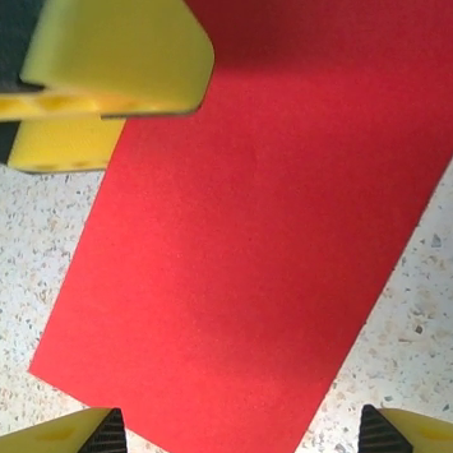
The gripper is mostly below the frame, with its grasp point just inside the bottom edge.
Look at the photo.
**Is the gripper going to be short of the paper near (297,192) even after moving 230 mm in the direction it points?
[A] Yes
[B] No**
B

**The paper near (297,192), relative to the gripper: left side or right side?
[A] left
[B] right**
B

